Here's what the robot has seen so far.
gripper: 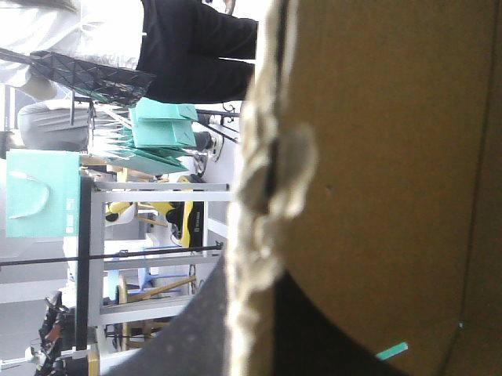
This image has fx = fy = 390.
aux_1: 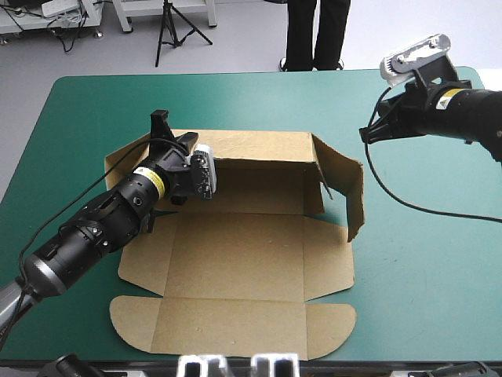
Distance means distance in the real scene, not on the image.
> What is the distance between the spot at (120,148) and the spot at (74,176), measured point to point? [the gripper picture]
Approx. 0.23m.
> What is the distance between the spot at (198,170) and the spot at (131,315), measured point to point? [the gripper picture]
Approx. 1.28m.
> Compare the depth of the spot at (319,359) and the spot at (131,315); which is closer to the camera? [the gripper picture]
The spot at (319,359).
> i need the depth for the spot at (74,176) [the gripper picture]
Approx. 1.72m.
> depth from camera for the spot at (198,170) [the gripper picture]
Approx. 2.69m.
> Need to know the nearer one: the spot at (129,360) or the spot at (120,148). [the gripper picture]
The spot at (129,360).
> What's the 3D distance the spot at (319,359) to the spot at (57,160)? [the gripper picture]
Approx. 1.84m.
